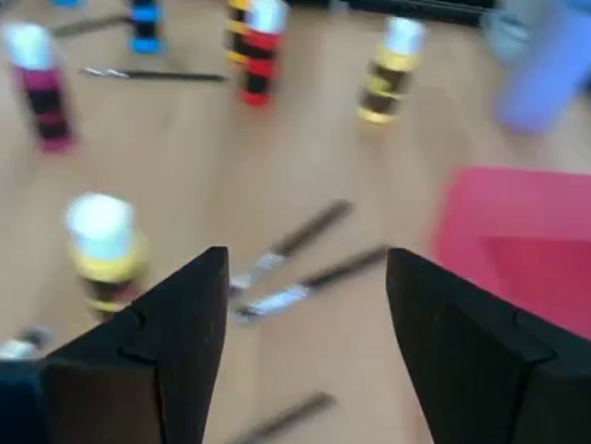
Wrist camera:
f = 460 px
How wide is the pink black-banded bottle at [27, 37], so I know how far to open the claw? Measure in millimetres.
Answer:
About 27mm
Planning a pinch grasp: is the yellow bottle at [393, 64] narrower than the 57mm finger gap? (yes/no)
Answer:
Yes
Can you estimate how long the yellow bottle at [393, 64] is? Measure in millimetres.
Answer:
About 100mm
